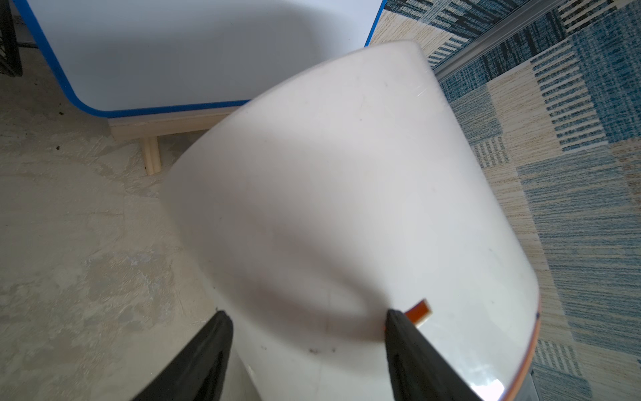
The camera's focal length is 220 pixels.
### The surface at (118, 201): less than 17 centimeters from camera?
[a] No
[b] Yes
[a]

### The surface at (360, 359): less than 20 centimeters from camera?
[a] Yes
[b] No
[a]

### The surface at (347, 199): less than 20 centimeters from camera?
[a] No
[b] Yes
[b]

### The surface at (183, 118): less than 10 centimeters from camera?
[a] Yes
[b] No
[b]

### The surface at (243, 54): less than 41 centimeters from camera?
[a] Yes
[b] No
[a]

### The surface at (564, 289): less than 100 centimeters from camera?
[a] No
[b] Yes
[b]

